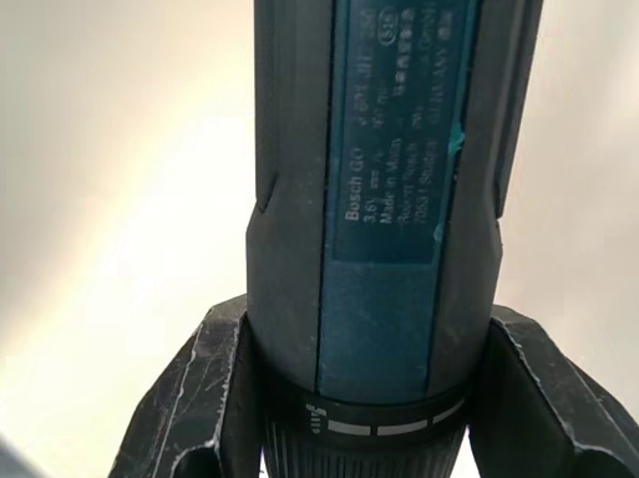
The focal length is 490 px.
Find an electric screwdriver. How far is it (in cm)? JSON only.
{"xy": [392, 60], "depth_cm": 5.5}
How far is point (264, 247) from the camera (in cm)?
6.6
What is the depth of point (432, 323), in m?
0.065
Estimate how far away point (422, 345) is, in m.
0.065
